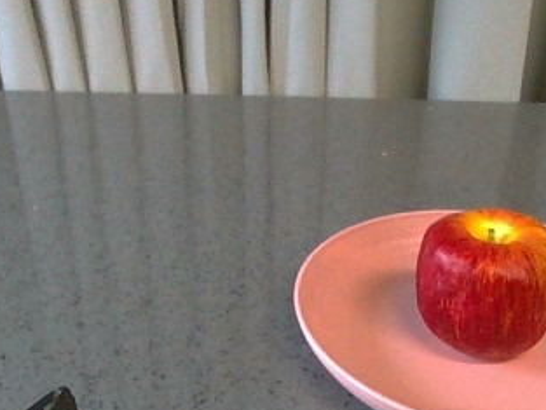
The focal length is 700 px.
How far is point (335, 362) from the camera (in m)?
0.312
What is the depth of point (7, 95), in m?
0.720
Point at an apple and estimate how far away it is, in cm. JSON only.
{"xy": [491, 262], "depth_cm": 31.1}
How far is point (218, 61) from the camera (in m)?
0.717
